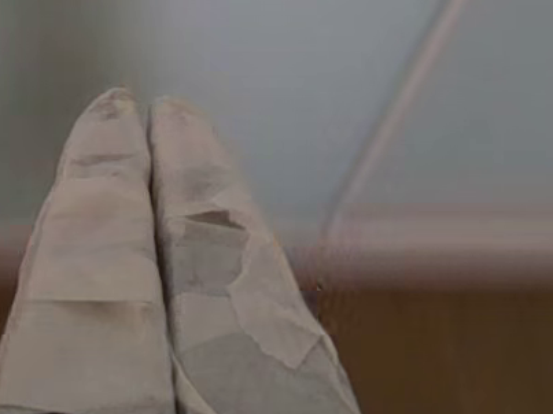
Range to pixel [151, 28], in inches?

26 in

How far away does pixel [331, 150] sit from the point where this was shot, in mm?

855 mm

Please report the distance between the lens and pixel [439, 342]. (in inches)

43 in

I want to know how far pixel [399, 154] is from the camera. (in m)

0.88 m

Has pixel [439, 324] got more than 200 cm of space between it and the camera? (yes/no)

no

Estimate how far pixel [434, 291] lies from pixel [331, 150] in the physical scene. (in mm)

329 mm

